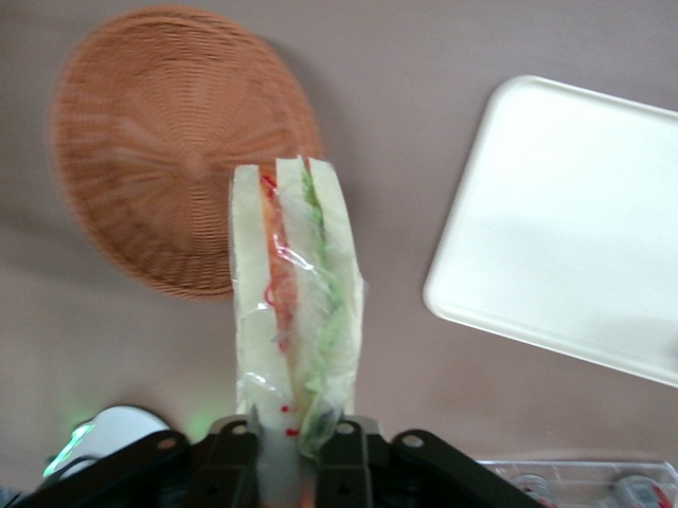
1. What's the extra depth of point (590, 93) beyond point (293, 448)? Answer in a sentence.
The depth of point (590, 93) minus the depth of point (293, 448) comes out to 26.9 cm.
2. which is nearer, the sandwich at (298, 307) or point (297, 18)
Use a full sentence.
The sandwich at (298, 307) and point (297, 18) differ in depth, and the closer of them is the sandwich at (298, 307).
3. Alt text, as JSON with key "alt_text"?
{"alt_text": "A black gripper at a wrapped sandwich, with a round woven basket and a white rectangular tray on a plain surface."}
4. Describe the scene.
A sandwich in clear wrap is at the black gripper at the bottom of the view. Behind it on a plain greyish-brown surface are a round, reddish-brown woven basket on the left and a white rectangular tray on the right. A white device with a green glow and a clear container are partly visible along the bottom edge.
